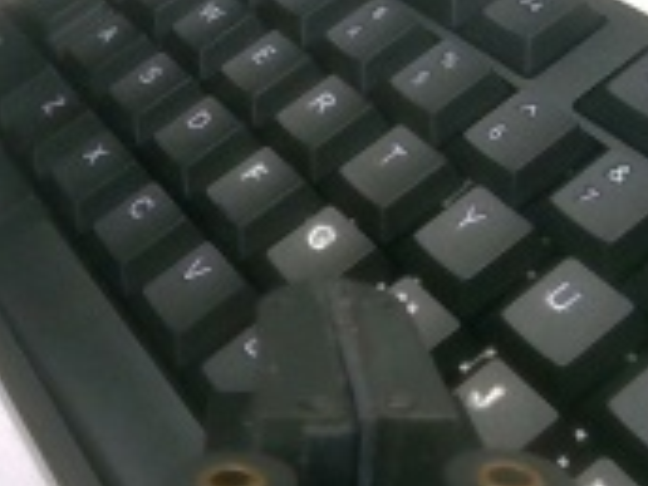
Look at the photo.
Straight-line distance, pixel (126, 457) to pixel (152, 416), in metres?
0.007 m.
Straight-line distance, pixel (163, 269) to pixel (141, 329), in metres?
0.011 m.
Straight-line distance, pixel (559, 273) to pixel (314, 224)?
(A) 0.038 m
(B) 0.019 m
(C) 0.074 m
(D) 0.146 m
(A)
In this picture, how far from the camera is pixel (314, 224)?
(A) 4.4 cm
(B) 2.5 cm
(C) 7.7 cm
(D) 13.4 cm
(D)
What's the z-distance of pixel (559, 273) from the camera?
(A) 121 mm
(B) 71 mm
(A)
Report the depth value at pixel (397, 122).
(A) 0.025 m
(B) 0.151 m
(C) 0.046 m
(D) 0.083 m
(B)
